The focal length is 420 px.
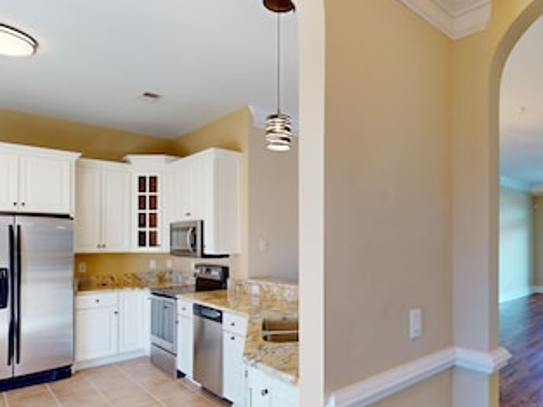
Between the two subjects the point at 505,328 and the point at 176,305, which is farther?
the point at 505,328

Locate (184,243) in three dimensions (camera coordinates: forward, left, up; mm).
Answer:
(4829, 917, -468)

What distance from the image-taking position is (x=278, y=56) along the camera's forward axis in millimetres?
3366

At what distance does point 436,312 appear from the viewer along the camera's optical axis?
6.20 feet

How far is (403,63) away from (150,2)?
5.72 feet

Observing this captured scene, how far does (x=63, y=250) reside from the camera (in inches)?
183

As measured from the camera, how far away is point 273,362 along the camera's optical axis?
1983 mm

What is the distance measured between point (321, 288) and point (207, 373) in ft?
8.90

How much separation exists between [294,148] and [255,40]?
175cm

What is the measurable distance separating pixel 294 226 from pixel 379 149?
3105mm

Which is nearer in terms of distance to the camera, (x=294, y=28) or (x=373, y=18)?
(x=373, y=18)

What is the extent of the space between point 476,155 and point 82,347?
14.9ft

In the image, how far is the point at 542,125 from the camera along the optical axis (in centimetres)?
465

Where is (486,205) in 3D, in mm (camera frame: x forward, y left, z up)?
(1884, -1050, -9)

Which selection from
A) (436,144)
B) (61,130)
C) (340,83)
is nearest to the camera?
(340,83)

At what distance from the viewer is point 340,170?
1574mm

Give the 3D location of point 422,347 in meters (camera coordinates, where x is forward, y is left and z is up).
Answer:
(1.81, -0.71, -0.67)

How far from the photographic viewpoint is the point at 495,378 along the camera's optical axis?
1.89 metres

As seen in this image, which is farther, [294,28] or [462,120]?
[294,28]

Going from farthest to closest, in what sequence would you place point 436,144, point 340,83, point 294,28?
point 294,28
point 436,144
point 340,83

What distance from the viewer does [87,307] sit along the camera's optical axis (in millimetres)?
4871

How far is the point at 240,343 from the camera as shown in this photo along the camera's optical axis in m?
3.41

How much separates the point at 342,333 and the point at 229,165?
3248 millimetres
